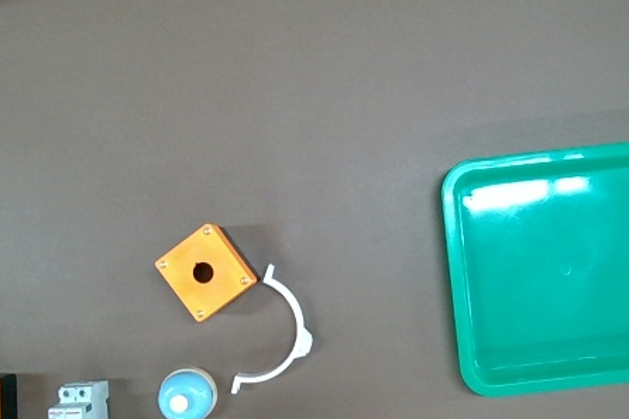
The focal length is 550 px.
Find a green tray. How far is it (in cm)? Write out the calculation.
Pixel: (600, 258)
Opposite edges: (587, 147), (613, 381)
Size in pixels = √((613 - 587)² + (381 - 147)²) = 235 px
Actual size ≈ 26.2 cm
Depth = focal length × actual size / size in pixels = 550 × 26.2 / 235 = 61.3 cm
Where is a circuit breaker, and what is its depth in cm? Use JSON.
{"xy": [79, 418], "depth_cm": 57.0}
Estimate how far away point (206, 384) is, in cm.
61.1
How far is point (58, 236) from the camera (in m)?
0.627
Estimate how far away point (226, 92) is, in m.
0.620
